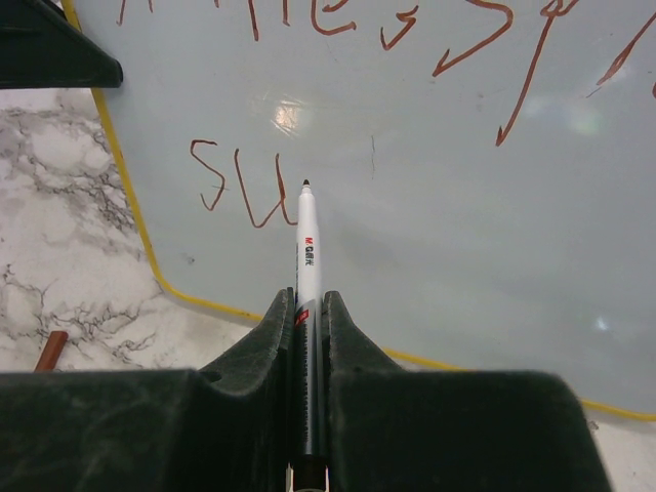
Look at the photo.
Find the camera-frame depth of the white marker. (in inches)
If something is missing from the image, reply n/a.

6.1 inches

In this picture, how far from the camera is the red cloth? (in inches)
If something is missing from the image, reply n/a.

n/a

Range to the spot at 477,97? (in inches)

6.5 inches

